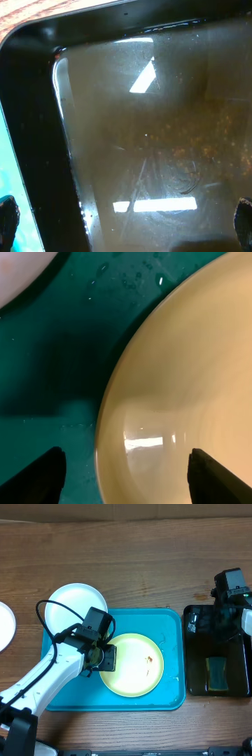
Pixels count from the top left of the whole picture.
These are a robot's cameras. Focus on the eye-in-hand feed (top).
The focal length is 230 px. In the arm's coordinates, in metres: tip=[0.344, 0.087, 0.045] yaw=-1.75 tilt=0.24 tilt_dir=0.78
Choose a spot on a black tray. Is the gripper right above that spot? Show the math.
Black tray: pixel (29, 105)
Where the gripper would land: (142, 156)
Gap right in the picture ~ -0.060 m
Gap up in the picture ~ 0.035 m
Picture right, in the arm's axes = (cos(yaw), sin(yaw)) = (cos(-1.75), sin(-1.75)) = (-0.178, -0.984)
Picture up, in the arm's axes = (-sin(yaw), cos(yaw)) = (0.984, -0.178)
Move = gap right * picture right + gap up * picture up = -0.060 * (-0.178, -0.984) + 0.035 * (0.984, -0.178) = (0.045, 0.053) m
Goal = tip + move = (0.344, 0.087) + (0.045, 0.053) = (0.389, 0.140) m
Distance to move = sqrt(0.045**2 + 0.053**2) = 0.070 m
Lined up (within 0.02 m)? 0.070 >= 0.02, so no
